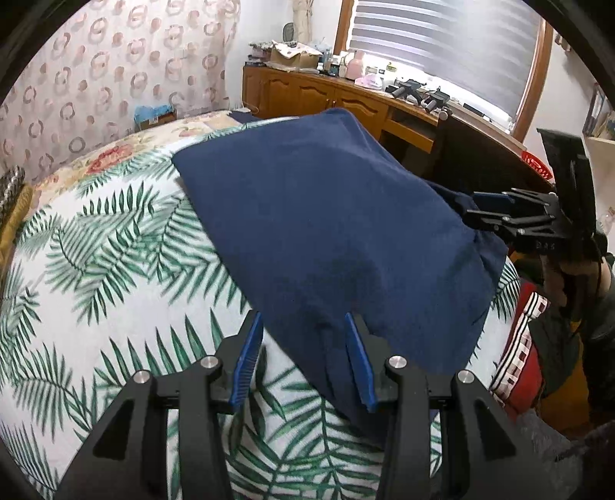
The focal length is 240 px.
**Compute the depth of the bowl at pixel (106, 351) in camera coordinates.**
no bowl in this image

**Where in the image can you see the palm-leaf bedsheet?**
(115, 250)

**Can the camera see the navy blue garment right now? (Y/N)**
Y

